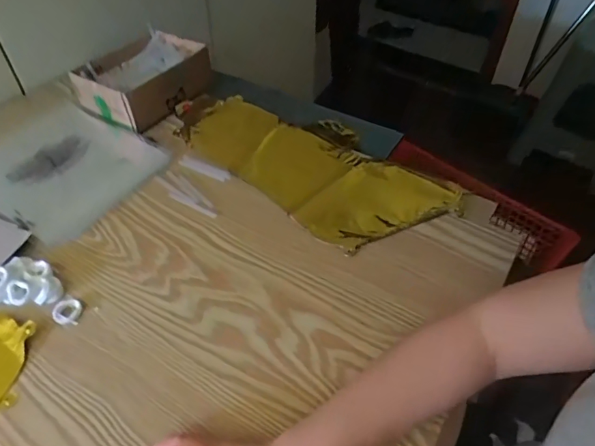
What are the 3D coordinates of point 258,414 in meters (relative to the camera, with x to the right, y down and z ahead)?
(-0.035, 0.172, 0.403)

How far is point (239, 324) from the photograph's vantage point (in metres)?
0.469

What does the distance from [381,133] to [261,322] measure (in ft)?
1.505

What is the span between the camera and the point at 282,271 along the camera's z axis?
51.6 centimetres

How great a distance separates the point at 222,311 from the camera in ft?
1.574

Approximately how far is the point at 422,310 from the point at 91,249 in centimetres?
39.1

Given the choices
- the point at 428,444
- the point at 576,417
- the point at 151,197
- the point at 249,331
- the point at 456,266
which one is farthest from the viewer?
the point at 151,197

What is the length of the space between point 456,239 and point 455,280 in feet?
0.211

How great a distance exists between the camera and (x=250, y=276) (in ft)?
1.682

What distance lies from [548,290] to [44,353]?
18.34 inches

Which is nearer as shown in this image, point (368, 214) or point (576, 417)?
point (576, 417)

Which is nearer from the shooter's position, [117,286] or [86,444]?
[86,444]

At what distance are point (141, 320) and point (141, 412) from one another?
9.8cm

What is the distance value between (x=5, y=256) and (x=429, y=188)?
1.760ft

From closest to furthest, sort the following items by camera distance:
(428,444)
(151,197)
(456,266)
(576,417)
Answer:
(576,417) < (428,444) < (456,266) < (151,197)

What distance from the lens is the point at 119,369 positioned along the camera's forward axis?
43.3 centimetres

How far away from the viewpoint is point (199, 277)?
0.510 metres

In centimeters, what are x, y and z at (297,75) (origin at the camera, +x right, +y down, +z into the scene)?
(-0.1, -40.1, 122.1)

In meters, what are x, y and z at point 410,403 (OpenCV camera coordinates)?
(0.089, 0.142, 0.354)

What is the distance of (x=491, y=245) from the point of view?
0.548 m

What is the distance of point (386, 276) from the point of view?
0.511 m

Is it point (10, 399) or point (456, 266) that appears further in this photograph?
point (456, 266)

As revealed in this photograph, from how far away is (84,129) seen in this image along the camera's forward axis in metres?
0.698
